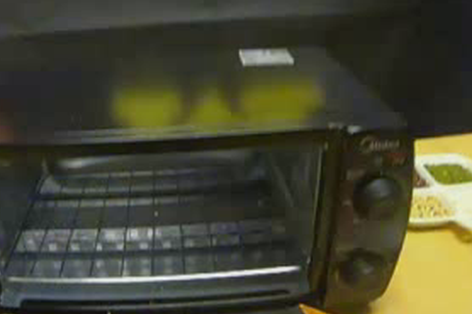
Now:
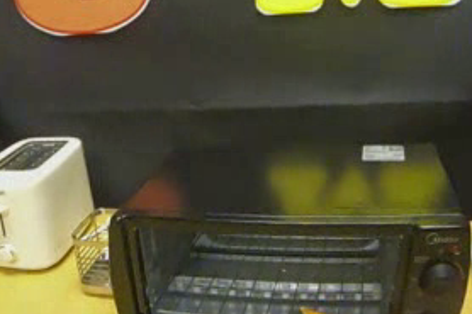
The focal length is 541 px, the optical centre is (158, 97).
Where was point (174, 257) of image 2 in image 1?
[16, 207]
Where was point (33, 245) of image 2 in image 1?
out of view
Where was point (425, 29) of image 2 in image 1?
out of view
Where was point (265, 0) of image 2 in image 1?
out of view
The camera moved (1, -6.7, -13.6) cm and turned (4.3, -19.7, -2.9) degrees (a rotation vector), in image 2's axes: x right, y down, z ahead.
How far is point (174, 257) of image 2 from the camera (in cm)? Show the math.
In image 1: (16, 207)
Lens distortion: too large to triangulate
Depth by eye ~ 61.3 cm
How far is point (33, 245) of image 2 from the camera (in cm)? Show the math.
In image 1: out of view, so can't triangulate
Depth by eye ~ 72.7 cm
